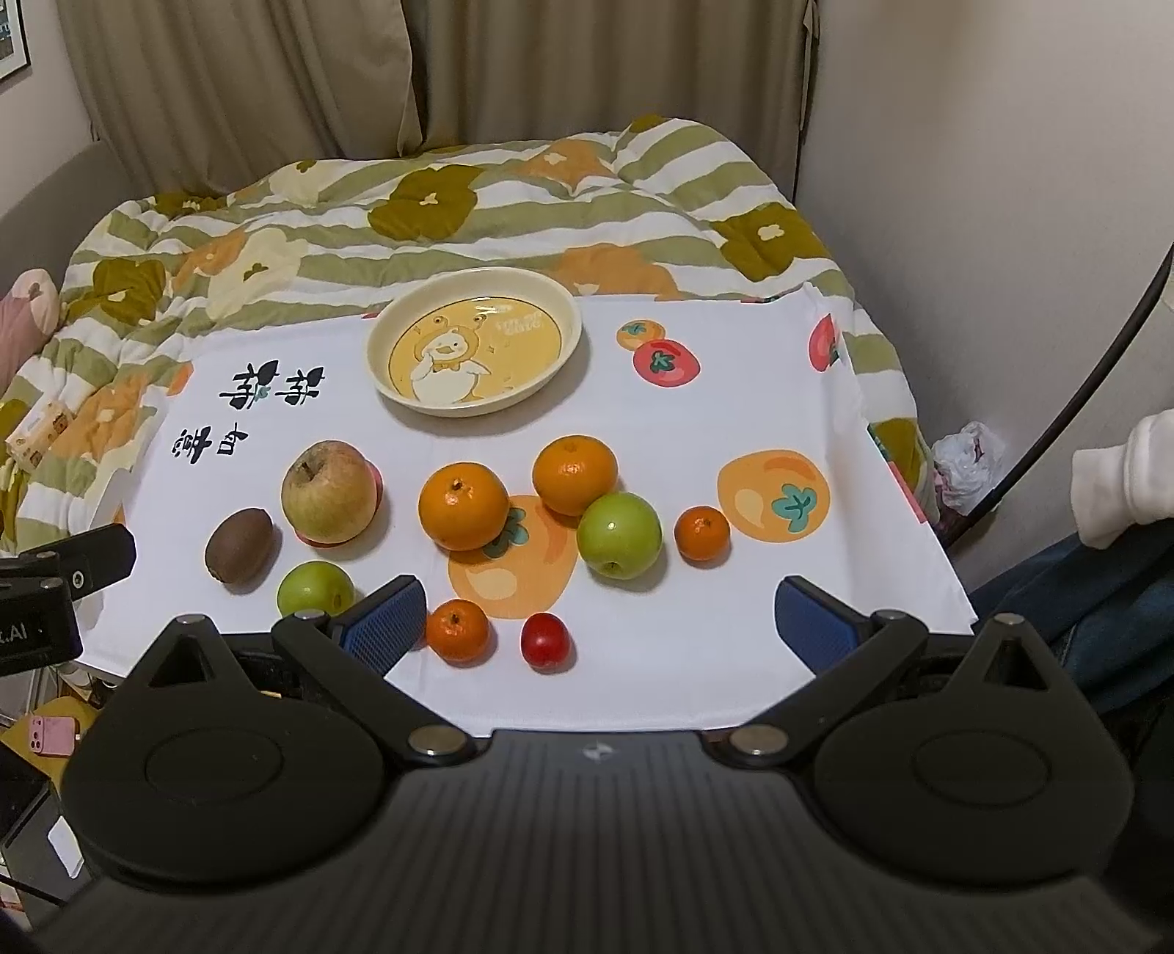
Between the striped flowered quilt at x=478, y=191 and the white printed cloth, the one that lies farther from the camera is the striped flowered quilt.
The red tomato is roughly three centimetres across.
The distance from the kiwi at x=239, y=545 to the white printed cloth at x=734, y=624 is thirty-five centimetres.
